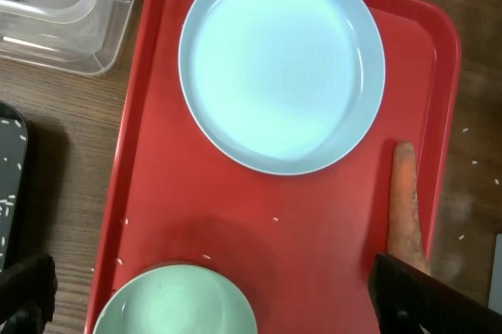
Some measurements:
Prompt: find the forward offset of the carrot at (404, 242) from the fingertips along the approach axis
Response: Approximately 15.3 cm

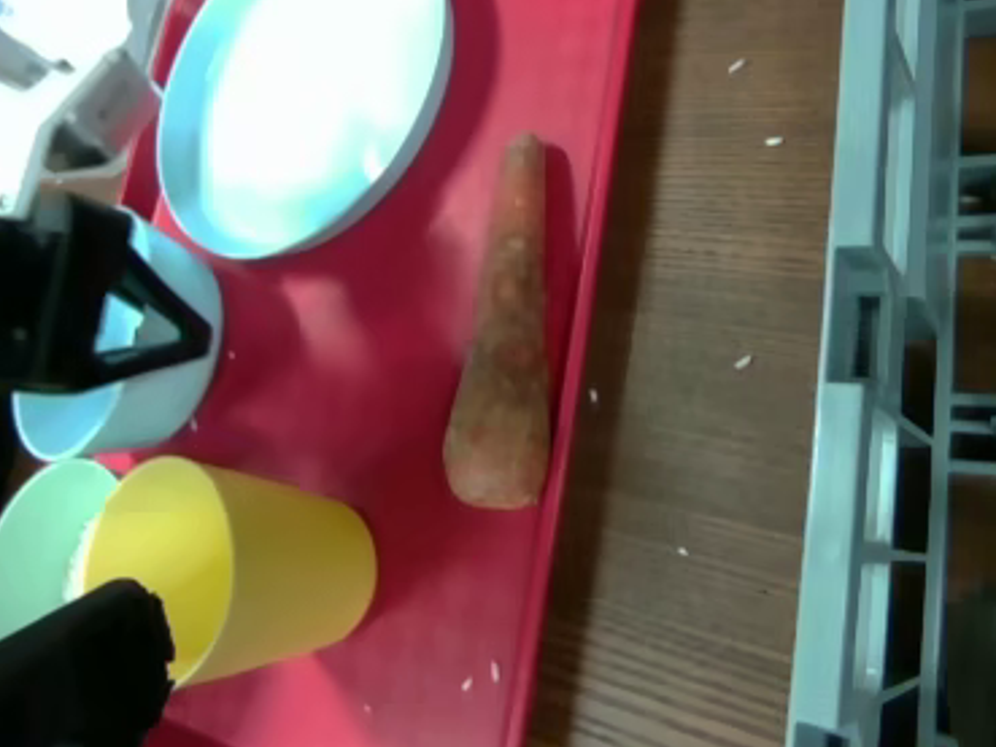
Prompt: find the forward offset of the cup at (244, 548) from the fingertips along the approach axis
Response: Approximately 14.6 cm

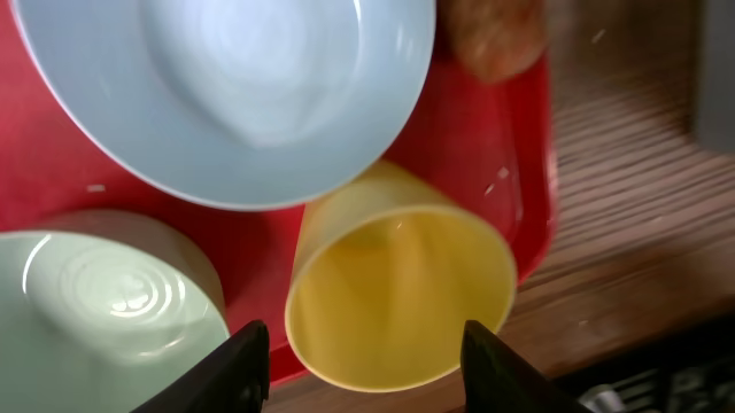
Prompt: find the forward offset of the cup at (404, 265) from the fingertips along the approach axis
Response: Approximately 6.9 cm

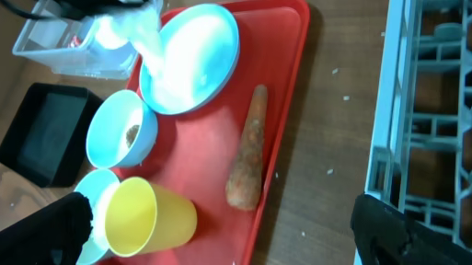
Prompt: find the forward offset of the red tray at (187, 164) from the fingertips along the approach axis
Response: Approximately 24.9 cm

